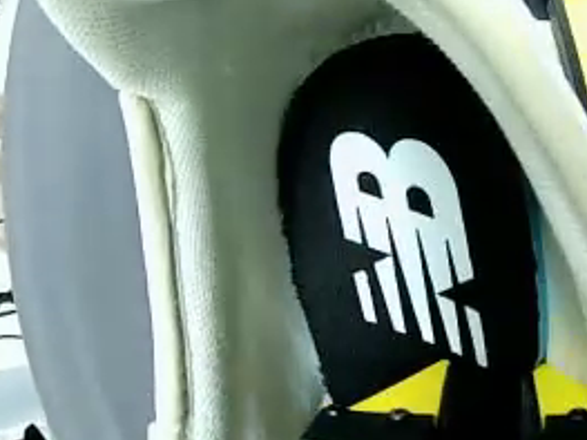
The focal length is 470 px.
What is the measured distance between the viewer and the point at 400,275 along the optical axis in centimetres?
10.9

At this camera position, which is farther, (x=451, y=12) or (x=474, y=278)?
(x=474, y=278)

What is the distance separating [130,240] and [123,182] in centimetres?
2.8

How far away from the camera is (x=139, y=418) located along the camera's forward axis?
0.234m

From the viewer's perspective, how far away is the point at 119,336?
0.236 meters

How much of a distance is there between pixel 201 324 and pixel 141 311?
0.489ft

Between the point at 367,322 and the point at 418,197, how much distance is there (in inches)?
1.34

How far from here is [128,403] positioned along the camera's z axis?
0.238 meters

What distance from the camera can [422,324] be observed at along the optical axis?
108 millimetres

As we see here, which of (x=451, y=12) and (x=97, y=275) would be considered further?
(x=97, y=275)

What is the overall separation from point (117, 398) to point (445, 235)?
225 millimetres

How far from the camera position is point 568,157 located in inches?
2.02

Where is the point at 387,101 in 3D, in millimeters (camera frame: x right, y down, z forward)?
(21, -27, 105)

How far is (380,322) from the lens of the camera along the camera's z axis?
0.369ft

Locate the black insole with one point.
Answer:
[402,202]

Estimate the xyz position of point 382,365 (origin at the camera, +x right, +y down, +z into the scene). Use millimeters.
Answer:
(21, 37, 113)

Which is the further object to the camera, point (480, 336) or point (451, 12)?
point (480, 336)

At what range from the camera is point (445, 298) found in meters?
0.104
